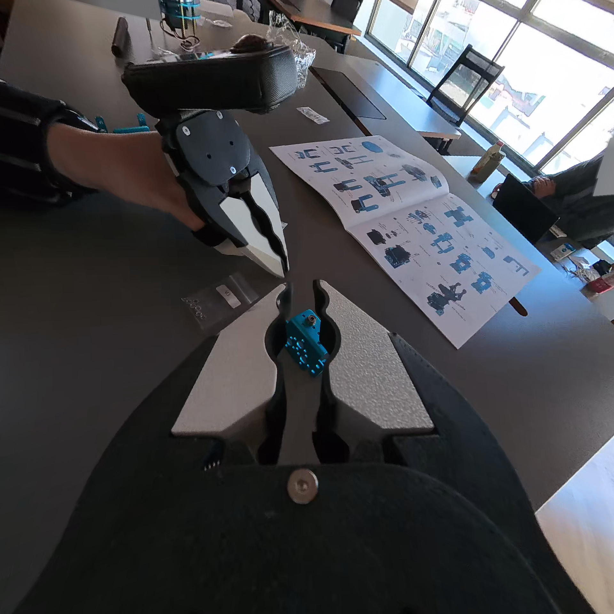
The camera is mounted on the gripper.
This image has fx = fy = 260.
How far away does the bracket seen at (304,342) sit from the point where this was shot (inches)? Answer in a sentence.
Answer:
From the lens, the bracket seen at (304,342) is about 8.8 inches away.
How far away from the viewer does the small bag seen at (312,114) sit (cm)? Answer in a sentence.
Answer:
Seen from the camera, the small bag seen at (312,114) lies at a depth of 53.2 centimeters.
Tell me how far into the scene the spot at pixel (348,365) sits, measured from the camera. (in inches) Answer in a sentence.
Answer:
From where the picture was taken, the spot at pixel (348,365) is about 3.2 inches away.
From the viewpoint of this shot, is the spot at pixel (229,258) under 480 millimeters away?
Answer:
yes
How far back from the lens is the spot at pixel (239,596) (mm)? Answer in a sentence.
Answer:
The spot at pixel (239,596) is at a depth of 38 millimeters.
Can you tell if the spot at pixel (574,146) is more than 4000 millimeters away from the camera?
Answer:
no
